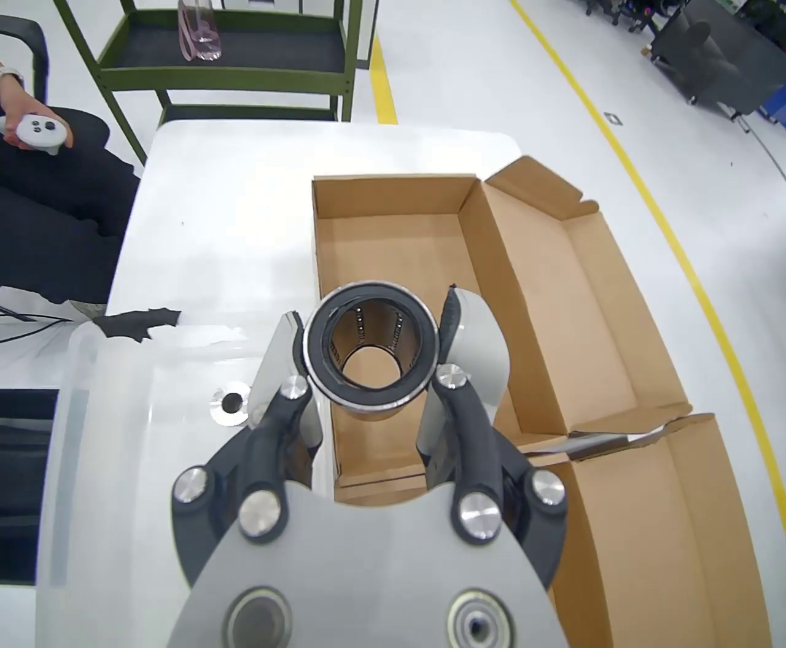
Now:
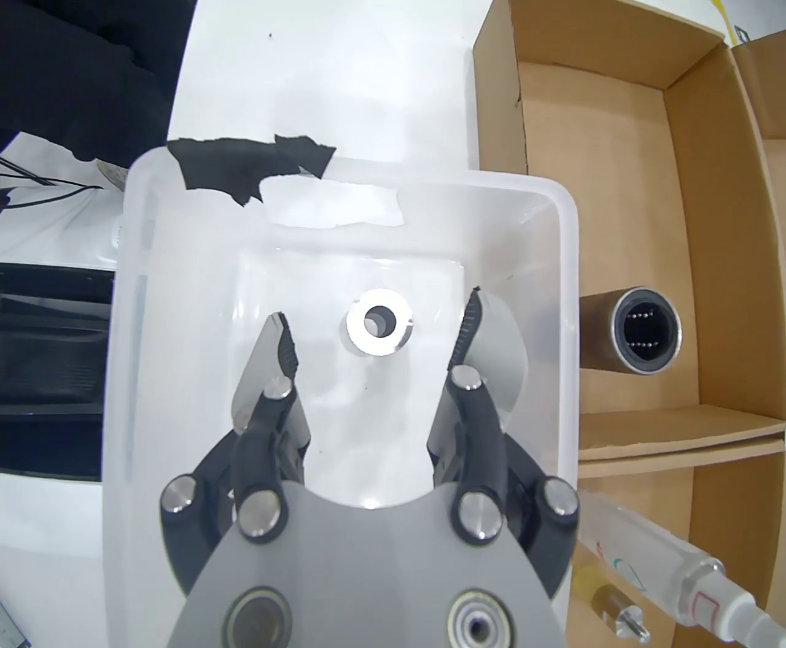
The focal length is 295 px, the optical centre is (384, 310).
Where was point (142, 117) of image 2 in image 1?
[102, 269]
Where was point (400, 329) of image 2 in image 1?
[244, 406]
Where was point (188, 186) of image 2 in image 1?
[107, 336]
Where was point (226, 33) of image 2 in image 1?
[152, 224]
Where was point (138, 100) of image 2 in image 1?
[99, 257]
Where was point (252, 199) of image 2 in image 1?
[144, 339]
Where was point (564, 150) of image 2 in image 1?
[382, 268]
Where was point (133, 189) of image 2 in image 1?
[74, 344]
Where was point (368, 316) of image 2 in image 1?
[225, 401]
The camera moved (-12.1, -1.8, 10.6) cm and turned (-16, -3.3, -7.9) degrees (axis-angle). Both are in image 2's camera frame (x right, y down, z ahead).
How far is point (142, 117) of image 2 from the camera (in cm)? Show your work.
Same point in image 1: (102, 269)
Lens distortion: too large to triangulate
Depth ≈ 36.7 cm
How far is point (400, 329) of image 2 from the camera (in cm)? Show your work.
Same point in image 1: (244, 406)
Lens distortion: small
Corrected for the turn = (244, 406) rotated by (16, 3.3, 7.9) degrees = (264, 302)
Disparity in x = 264 - 400 = -136 px
Pixels from centre = 264 - 384 = -120 px
Depth = (focal length * move right - pixels from centre * move ahead) / disparity = (295 * (-12.1) - (-120) * 10.6) / (-136) = (-3569.5 - (-1272)) / (-136) = -2297.5 / (-136) = 16.9 cm
